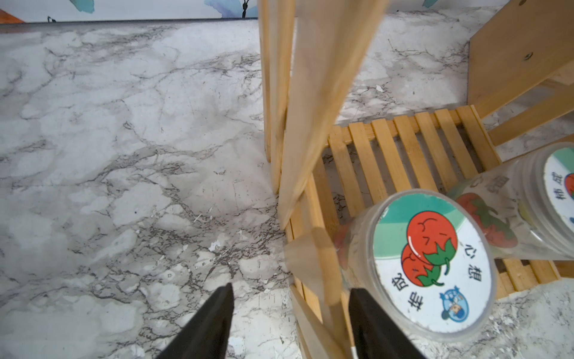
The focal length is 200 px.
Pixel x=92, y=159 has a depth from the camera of 0.23 metres.
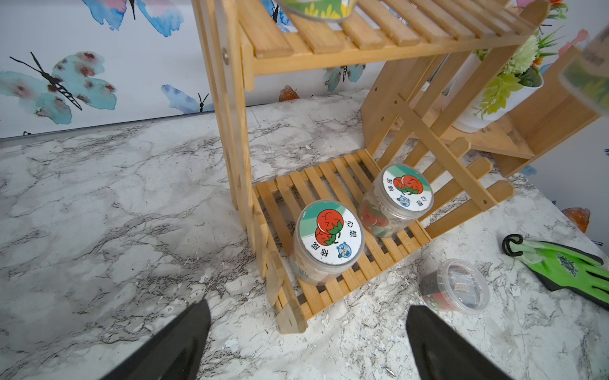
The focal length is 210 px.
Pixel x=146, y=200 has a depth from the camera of 0.33 metres.
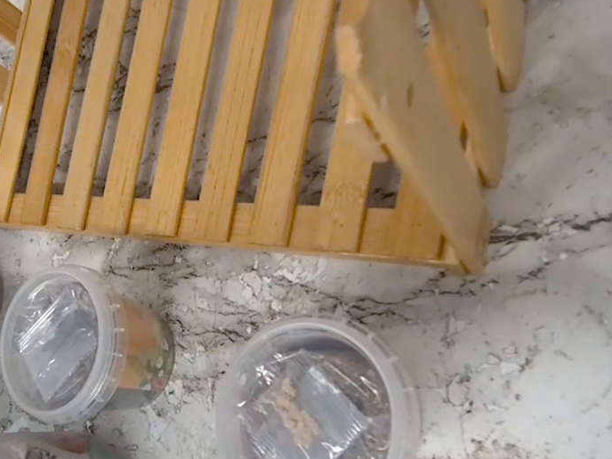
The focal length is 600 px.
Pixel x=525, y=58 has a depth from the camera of 0.29 metres.
